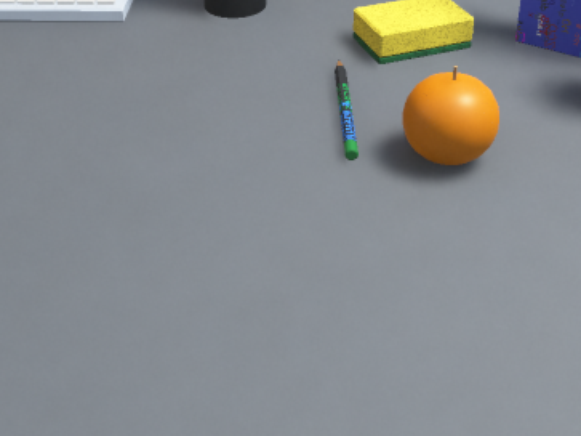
Prompt: Now find how far the pencil @ (x=346, y=113) is from the spot at pixel (x=348, y=44). (Unit: cm)
Response: 13.6

Prompt: Say the depth of the pencil @ (x=346, y=113). (Unit: cm)
Response: 68.6

Prompt: Which one is closer up, the spot at pixel (x=437, y=13) or the spot at pixel (x=437, y=254)?
Response: spot at pixel (x=437, y=254)

Prompt: Estimate the camera's range to the spot at pixel (x=348, y=44). (Unit: cm)
Response: 79.9

Prompt: I'd like the distance from the camera to the spot at pixel (x=472, y=96). (Unit: cm)
Response: 60.7

